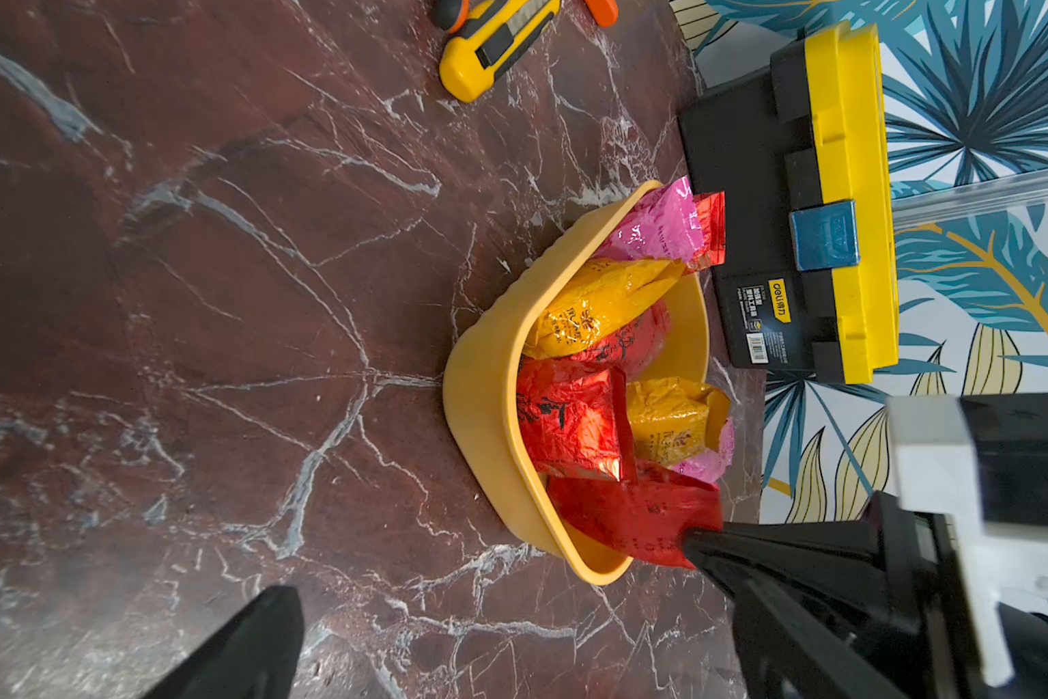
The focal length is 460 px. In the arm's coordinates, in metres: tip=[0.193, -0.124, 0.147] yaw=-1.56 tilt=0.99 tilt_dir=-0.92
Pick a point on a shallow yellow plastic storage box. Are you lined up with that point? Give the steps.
Shallow yellow plastic storage box: pixel (484, 359)
Going straight down, the gripper lands at: (248, 493)
Offset right in the picture ≈ 0.087 m
Offset up in the picture ≈ 0.050 m
Picture right, in the arm's axes = (cos(yaw), sin(yaw)) = (cos(-1.56), sin(-1.56)) = (0.011, -1.000)
Picture up, in the arm's axes = (-sin(yaw), cos(yaw)) = (1.000, 0.011)
Move = offset right × picture right + offset up × picture up = 0.087 × (0.011, -1.000) + 0.050 × (1.000, 0.011) = (0.051, -0.086) m
Target = tip + move = (0.193, -0.124) + (0.051, -0.086) = (0.244, -0.210) m
Length of the move = √(0.051² + (-0.086)²) = 0.100 m
Lined up (within 0.02 m)? 0.100 ≥ 0.02, so no
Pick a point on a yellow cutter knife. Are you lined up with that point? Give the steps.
Yellow cutter knife: pixel (506, 20)
Going straight down, the gripper lands at: (248, 493)
Offset right in the picture ≈ 0.134 m
Offset up in the picture ≈ 0.249 m
Picture right, in the arm's axes = (cos(yaw), sin(yaw)) = (cos(-1.56), sin(-1.56)) = (0.011, -1.000)
Picture up, in the arm's axes = (-sin(yaw), cos(yaw)) = (1.000, 0.011)
Move = offset right × picture right + offset up × picture up = 0.134 × (0.011, -1.000) + 0.249 × (1.000, 0.011) = (0.250, -0.131) m
Target = tip + move = (0.193, -0.124) + (0.250, -0.131) = (0.443, -0.255) m
Length of the move = √(0.250² + (-0.131)²) = 0.282 m
Lined up (within 0.02 m)? 0.282 ≥ 0.02, so no
